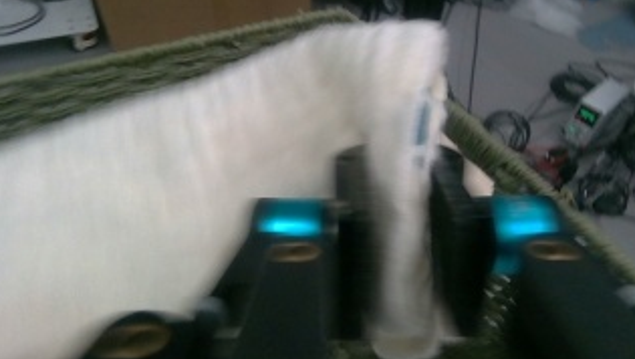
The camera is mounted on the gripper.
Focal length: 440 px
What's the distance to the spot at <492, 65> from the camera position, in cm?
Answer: Approximately 174.8cm.
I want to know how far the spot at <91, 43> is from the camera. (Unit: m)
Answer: The spot at <91, 43> sits about 1.652m away.
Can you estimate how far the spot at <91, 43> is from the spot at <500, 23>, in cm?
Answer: approx 173.9cm
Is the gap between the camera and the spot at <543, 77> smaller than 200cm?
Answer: Yes
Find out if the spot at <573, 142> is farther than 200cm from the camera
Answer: No
